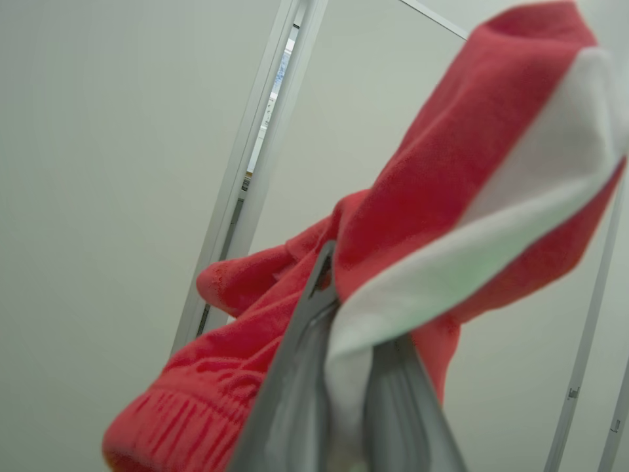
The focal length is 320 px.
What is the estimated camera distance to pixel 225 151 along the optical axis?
56.0cm

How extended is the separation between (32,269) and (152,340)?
200 mm

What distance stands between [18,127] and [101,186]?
13.0 cm

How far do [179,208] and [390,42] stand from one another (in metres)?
0.504

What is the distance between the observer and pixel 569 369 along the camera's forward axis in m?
0.862

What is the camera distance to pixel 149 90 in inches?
20.46

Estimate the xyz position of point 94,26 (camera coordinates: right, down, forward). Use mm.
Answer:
(-323, -308, 490)

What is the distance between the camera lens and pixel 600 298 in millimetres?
869

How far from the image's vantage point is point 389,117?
2.065 feet

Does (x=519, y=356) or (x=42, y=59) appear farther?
(x=519, y=356)

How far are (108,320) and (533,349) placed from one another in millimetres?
966

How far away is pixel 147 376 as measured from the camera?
56.1 centimetres

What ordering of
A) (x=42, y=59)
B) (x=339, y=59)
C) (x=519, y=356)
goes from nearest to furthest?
(x=42, y=59) < (x=339, y=59) < (x=519, y=356)

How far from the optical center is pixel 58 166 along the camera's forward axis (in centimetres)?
49.7

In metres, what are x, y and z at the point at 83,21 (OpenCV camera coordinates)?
(-0.337, -0.313, 0.485)

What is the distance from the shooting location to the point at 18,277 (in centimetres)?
49.6

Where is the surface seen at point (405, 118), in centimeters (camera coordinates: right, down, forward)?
(18.4, -23.9, 63.8)

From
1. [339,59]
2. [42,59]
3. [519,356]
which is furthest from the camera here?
[519,356]

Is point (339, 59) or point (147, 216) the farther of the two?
point (339, 59)

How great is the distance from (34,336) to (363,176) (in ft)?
1.941

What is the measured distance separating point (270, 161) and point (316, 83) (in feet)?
0.545

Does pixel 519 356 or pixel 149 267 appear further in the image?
pixel 519 356

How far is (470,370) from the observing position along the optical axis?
2.440 ft
